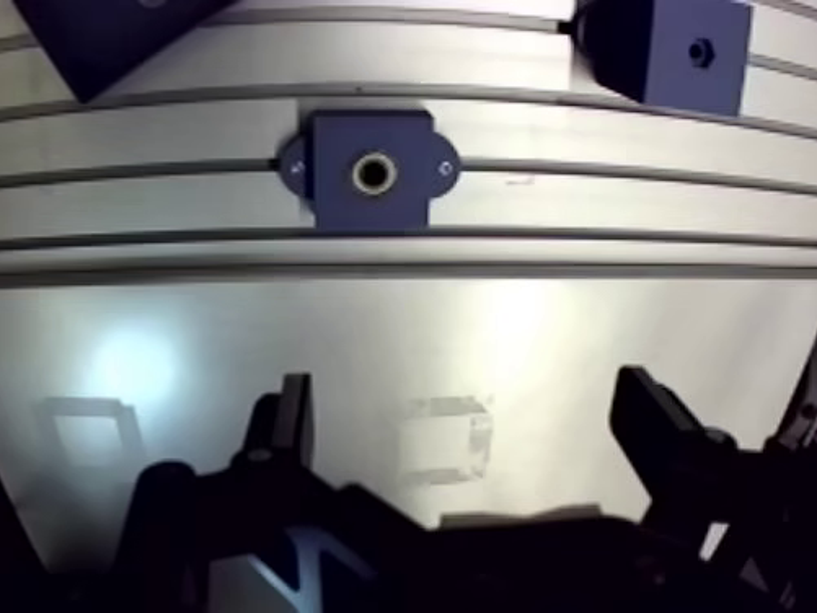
Prompt: Judging by the image, how wide do you think the blue flanged housing at <369, 162> is?
Response: 3.1 inches

Prompt: Sanity check: how long is the blue flanged housing at <369, 162> really?
Response: 4.7 inches

